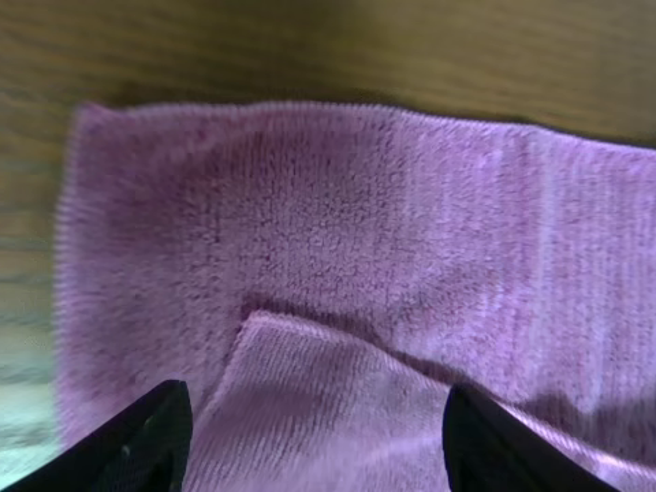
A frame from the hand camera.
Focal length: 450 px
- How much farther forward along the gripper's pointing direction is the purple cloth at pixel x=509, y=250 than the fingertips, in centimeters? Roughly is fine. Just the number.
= 10
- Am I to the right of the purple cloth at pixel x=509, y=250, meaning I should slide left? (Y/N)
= N.
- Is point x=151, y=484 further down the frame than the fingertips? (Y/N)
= Y.
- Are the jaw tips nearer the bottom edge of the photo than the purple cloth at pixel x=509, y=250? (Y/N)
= Y.
